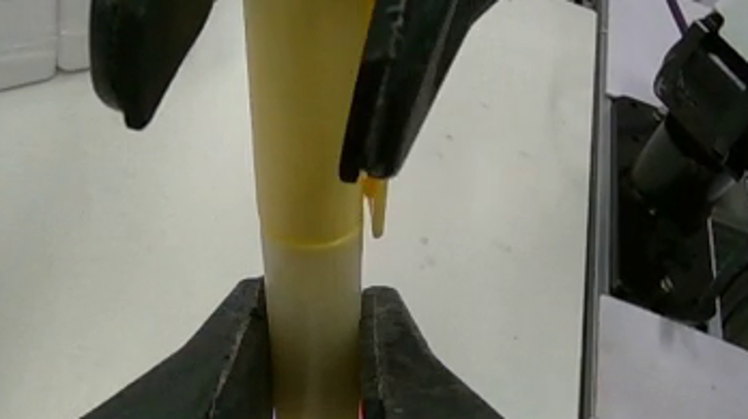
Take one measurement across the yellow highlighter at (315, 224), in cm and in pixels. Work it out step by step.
Actual span ~ 1.4 cm
Edges: (261, 224), (362, 224)
Span in the image = 362 - 261 = 101 px
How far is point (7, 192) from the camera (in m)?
0.468
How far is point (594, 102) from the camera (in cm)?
66.5
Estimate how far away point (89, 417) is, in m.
0.086
